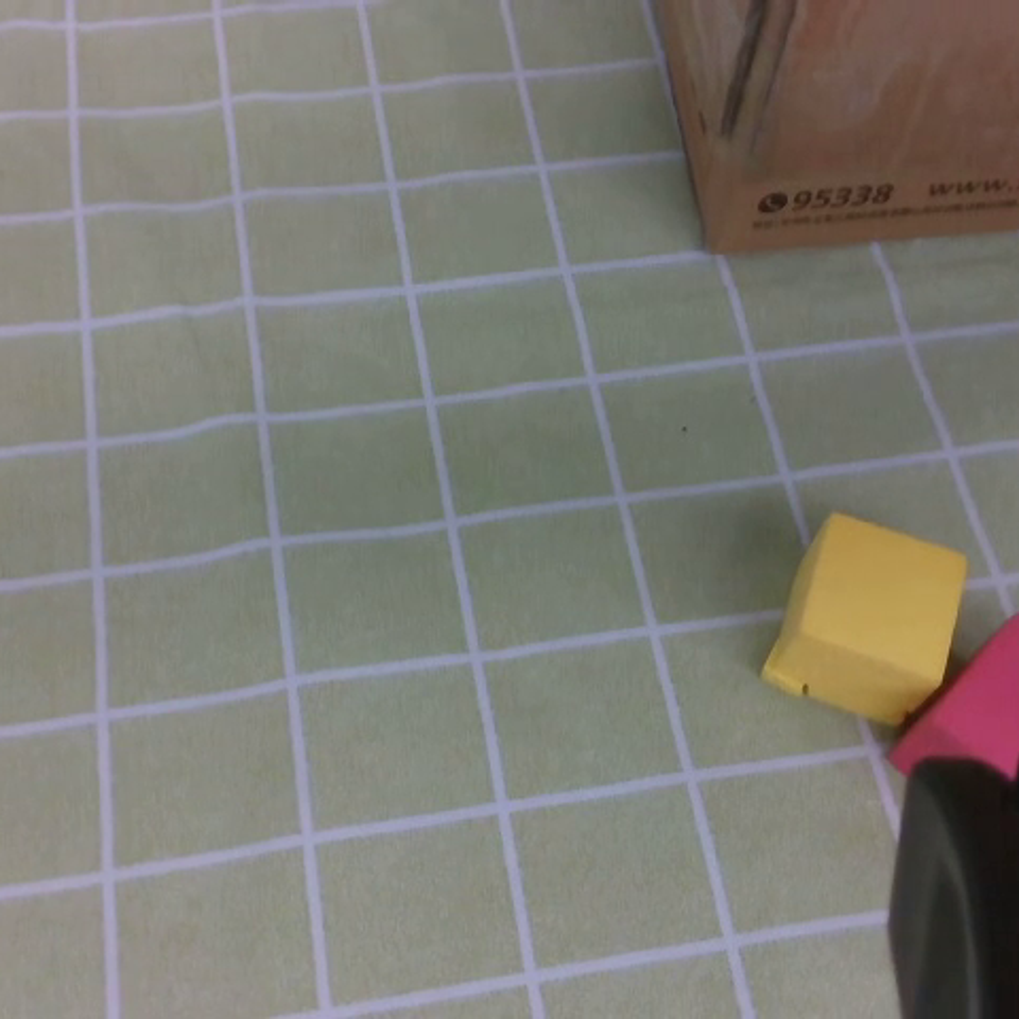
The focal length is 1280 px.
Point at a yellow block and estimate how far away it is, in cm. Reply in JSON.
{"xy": [873, 610], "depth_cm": 32.1}
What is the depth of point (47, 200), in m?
0.417
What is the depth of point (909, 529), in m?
0.373
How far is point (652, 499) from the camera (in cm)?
37.5
